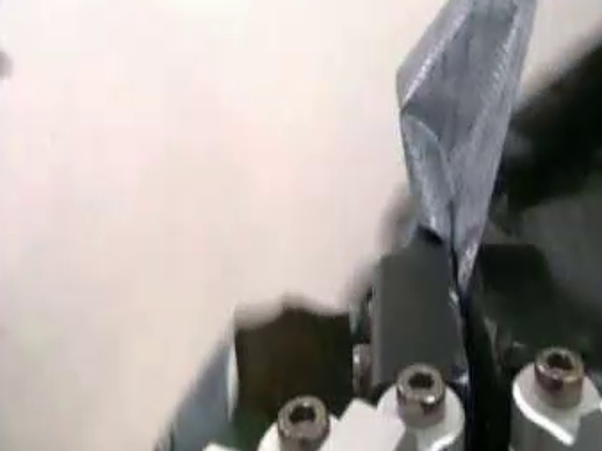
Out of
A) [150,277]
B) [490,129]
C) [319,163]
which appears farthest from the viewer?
[150,277]

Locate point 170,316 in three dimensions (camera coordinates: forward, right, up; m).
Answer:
(0.574, -0.122, -0.065)

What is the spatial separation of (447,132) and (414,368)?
0.046m

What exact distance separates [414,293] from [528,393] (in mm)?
27

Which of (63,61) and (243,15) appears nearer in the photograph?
(243,15)

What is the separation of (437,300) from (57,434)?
714 millimetres

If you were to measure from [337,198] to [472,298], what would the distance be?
33.6 centimetres

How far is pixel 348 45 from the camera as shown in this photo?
0.419 meters

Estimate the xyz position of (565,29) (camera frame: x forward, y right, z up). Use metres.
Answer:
(0.322, 0.155, 0.086)

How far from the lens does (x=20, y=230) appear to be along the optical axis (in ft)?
2.383

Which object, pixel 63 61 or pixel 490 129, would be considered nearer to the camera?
pixel 490 129

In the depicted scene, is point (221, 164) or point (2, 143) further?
point (2, 143)

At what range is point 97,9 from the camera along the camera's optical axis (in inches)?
23.42

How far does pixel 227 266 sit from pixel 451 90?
414 mm

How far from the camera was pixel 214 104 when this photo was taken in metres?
0.510

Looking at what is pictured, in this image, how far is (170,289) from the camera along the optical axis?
569 mm

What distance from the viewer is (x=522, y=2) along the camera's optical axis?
0.367 feet

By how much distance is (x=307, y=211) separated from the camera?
0.458 m

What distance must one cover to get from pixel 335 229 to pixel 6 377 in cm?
54.1

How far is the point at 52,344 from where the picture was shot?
711 mm

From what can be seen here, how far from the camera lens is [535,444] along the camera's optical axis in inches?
3.24

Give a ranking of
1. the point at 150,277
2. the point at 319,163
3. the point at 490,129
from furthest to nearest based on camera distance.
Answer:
1. the point at 150,277
2. the point at 319,163
3. the point at 490,129

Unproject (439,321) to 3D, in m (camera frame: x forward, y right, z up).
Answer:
(0.098, 0.024, -0.013)
